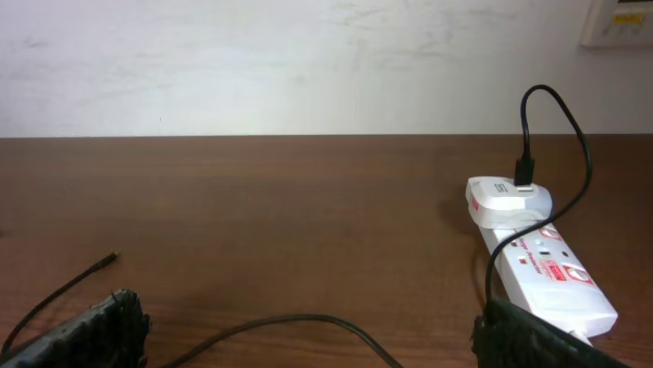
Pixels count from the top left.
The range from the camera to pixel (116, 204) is 45.9 centimeters.
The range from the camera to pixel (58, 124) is 65.4 centimeters.
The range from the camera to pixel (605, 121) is 58.6 centimeters.
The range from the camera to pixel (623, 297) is 30.5 centimeters.
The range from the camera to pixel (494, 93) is 57.3 centimeters.
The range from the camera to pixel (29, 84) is 61.5 centimeters.
